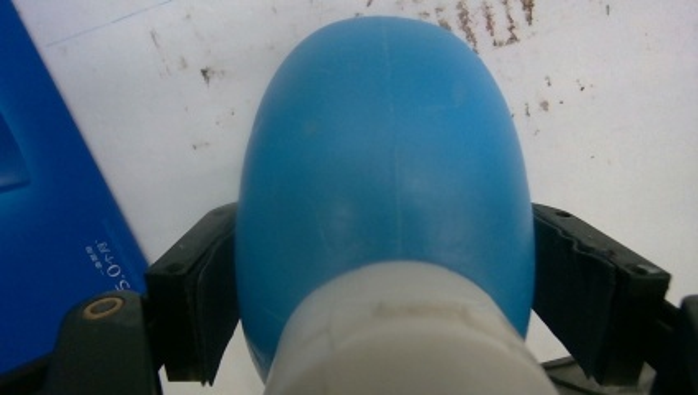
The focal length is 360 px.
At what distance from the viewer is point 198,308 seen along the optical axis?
69 mm

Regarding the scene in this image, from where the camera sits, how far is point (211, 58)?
0.199m

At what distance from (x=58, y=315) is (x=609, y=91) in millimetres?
314

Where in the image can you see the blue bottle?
[387,165]

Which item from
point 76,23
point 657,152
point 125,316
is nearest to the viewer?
point 125,316

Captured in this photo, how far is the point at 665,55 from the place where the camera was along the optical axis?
0.201 m

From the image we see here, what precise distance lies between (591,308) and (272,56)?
0.612ft

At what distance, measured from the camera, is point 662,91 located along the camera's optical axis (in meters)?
0.207

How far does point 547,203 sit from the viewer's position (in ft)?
0.741

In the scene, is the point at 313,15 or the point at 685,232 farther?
the point at 685,232

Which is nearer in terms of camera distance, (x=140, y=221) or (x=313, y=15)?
(x=313, y=15)

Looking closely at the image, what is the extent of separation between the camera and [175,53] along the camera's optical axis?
19.8 centimetres

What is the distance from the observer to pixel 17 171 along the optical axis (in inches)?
6.45

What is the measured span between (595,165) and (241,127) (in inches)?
8.56

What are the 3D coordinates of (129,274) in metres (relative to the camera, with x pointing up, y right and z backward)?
(-0.046, -0.131, -0.213)

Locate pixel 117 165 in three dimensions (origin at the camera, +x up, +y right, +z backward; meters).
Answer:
(0.019, -0.139, -0.215)

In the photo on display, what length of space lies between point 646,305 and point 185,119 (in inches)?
8.56

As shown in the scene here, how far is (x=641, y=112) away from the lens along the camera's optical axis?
8.27 inches
